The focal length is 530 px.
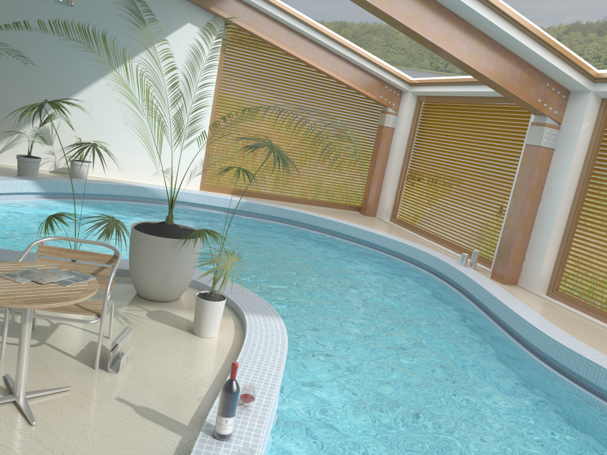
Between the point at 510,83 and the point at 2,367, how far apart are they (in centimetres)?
698

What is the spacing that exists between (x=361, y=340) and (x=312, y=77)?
830 cm

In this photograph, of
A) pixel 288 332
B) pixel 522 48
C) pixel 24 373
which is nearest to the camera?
pixel 24 373

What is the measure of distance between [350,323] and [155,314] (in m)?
2.34

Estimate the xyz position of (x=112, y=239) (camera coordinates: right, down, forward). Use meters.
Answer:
(-2.75, 0.17, 7.59)

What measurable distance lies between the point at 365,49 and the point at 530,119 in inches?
399

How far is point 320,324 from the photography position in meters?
5.80

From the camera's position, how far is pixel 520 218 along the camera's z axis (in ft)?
26.5

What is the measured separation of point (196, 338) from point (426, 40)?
4952mm

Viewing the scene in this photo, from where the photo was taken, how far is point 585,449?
4.18 m

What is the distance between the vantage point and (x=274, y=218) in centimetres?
1128

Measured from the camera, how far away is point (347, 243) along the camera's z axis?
10419mm

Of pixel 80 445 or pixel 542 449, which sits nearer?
pixel 80 445

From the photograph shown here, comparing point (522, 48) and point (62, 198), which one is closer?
point (522, 48)

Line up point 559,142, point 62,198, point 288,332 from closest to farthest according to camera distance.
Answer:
1. point 288,332
2. point 559,142
3. point 62,198

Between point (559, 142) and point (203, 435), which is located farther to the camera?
point (559, 142)

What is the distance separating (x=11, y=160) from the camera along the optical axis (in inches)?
407

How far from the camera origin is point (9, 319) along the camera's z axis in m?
3.97

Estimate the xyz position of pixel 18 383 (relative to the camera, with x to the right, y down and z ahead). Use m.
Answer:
(-1.60, 0.88, 2.96)

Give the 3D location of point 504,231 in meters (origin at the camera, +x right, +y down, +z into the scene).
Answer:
(3.20, 0.06, 8.35)

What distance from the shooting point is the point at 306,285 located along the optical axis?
7145mm

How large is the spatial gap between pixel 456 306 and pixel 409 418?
363 cm

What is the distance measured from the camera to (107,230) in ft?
13.3
